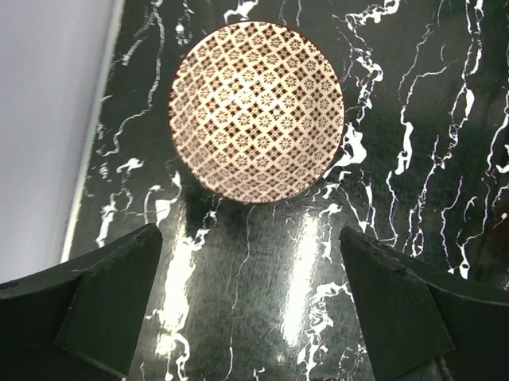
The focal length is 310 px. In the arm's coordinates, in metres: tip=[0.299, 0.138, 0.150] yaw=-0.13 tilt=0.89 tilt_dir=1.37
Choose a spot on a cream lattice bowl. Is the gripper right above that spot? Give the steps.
Cream lattice bowl: at (256, 111)
Where the gripper would land: (239, 217)
Gap right in the image ≈ 0.010 m
Gap up in the image ≈ 0.085 m
Image right, in the arm's axes = (cos(yaw), sin(yaw)) = (cos(-0.13), sin(-0.13)) = (0.992, -0.130)
Image up, in the arm's axes = (-sin(yaw), cos(yaw)) = (0.130, 0.992)
Move = gap right × image right + gap up × image up = 0.010 × (0.992, -0.130) + 0.085 × (0.130, 0.992) = (0.021, 0.083) m
New position = tip + move = (0.299, 0.138) + (0.021, 0.083) = (0.320, 0.221) m
Length of the move = √(0.021² + 0.083²) = 0.086 m
Lined up (within 0.02 m)? 0.086 ≥ 0.02, so no
